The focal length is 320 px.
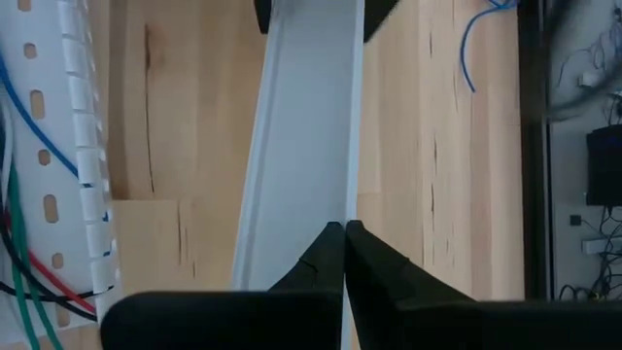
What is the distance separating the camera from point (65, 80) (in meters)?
0.15

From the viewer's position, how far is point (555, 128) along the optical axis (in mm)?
317

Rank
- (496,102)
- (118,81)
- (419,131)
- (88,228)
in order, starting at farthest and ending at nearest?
(496,102), (419,131), (118,81), (88,228)

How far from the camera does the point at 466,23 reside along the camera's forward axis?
29.1 cm

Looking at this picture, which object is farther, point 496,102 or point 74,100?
point 496,102

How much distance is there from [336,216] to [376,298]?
0.164 feet

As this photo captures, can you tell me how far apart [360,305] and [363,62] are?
0.20 metres

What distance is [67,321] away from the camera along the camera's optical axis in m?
0.15

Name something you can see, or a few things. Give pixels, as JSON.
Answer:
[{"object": "plain white cover strip", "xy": [302, 166]}, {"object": "cables", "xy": [19, 242]}]

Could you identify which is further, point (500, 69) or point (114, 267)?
point (500, 69)

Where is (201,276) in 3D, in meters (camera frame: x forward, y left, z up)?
(0.179, 0.063, -0.057)

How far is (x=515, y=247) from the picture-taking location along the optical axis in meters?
0.30

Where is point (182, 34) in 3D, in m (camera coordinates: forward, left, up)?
(0.181, 0.075, 0.082)

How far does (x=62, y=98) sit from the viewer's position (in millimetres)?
151

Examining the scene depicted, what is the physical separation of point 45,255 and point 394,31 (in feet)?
0.88

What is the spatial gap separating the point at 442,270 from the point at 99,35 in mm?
283

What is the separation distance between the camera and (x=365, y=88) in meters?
0.24

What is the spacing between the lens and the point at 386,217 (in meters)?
0.24
